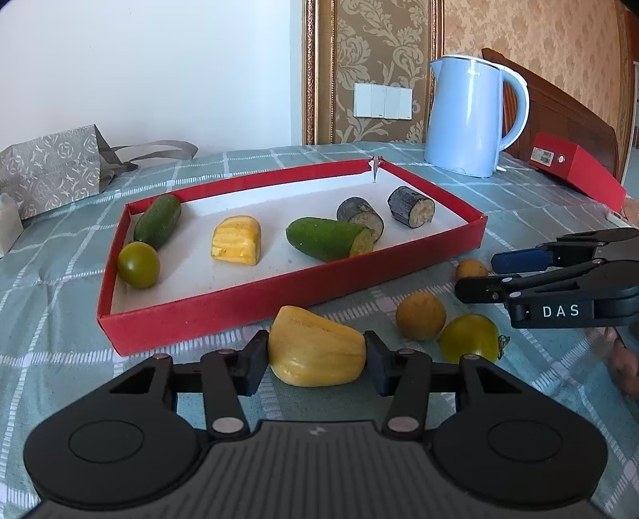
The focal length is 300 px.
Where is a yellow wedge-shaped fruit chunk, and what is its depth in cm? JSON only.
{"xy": [317, 351], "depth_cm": 13.2}
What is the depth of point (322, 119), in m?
0.651
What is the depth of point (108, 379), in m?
0.137
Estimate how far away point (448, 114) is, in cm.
46.5
